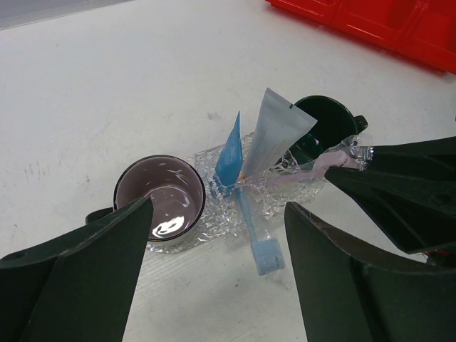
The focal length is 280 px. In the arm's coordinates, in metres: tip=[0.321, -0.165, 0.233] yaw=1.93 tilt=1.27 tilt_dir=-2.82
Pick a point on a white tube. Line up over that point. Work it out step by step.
White tube: pixel (275, 134)
Spot straight below the gripper: (201, 252)
Gap right in the image ≈ 0.059 m
Gap up in the image ≈ 0.092 m
Image right, in the arm's axes = (cos(yaw), sin(yaw)) = (cos(1.93), sin(1.93)) = (-0.352, 0.936)
Image up, in the arm's axes = (-sin(yaw), cos(yaw)) = (-0.936, -0.352)
Move = gap right × image right + gap up × image up = 0.059 × (-0.352, 0.936) + 0.092 × (-0.936, -0.352) = (-0.107, 0.023) m
New position = tip + move = (0.321, -0.165) + (-0.107, 0.023) = (0.214, -0.142) m
Length of the move = √((-0.107)² + 0.023²) = 0.109 m
Already lined up (within 0.02 m)? 0.109 ≥ 0.02, so no
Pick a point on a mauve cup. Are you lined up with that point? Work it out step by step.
Mauve cup: pixel (160, 195)
Spot straight below the gripper: (201, 252)
Gap right in the image ≈ -0.054 m
Gap up in the image ≈ 0.066 m
Image right, in the arm's axes = (cos(yaw), sin(yaw)) = (cos(1.93), sin(1.93)) = (-0.352, 0.936)
Image up, in the arm's axes = (-sin(yaw), cos(yaw)) = (-0.936, -0.352)
Move = gap right × image right + gap up × image up = -0.054 × (-0.352, 0.936) + 0.066 × (-0.936, -0.352) = (-0.043, -0.074) m
New position = tip + move = (0.321, -0.165) + (-0.043, -0.074) = (0.278, -0.239) m
Length of the move = √((-0.043)² + (-0.074)²) = 0.086 m
Lined up (within 0.02 m)? 0.086 ≥ 0.02, so no
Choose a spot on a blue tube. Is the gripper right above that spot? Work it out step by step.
Blue tube: pixel (230, 153)
Spot straight below the gripper: (201, 252)
Gap right in the image ≈ 0.019 m
Gap up in the image ≈ 0.073 m
Image right, in the arm's axes = (cos(yaw), sin(yaw)) = (cos(1.93), sin(1.93)) = (-0.352, 0.936)
Image up, in the arm's axes = (-sin(yaw), cos(yaw)) = (-0.936, -0.352)
Move = gap right × image right + gap up × image up = 0.019 × (-0.352, 0.936) + 0.073 × (-0.936, -0.352) = (-0.075, -0.008) m
New position = tip + move = (0.321, -0.165) + (-0.075, -0.008) = (0.246, -0.173) m
Length of the move = √((-0.075)² + (-0.008)²) = 0.075 m
Lined up (within 0.02 m)? 0.075 ≥ 0.02, so no
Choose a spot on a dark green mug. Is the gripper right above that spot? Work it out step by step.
Dark green mug: pixel (322, 129)
Spot straight below the gripper: (201, 252)
Gap right in the image ≈ 0.158 m
Gap up in the image ≈ 0.164 m
Image right, in the arm's axes = (cos(yaw), sin(yaw)) = (cos(1.93), sin(1.93)) = (-0.352, 0.936)
Image up, in the arm's axes = (-sin(yaw), cos(yaw)) = (-0.936, -0.352)
Move = gap right × image right + gap up × image up = 0.158 × (-0.352, 0.936) + 0.164 × (-0.936, -0.352) = (-0.209, 0.090) m
New position = tip + move = (0.321, -0.165) + (-0.209, 0.090) = (0.112, -0.075) m
Length of the move = √((-0.209)² + 0.090²) = 0.228 m
Lined up (within 0.02 m)? 0.228 ≥ 0.02, so no
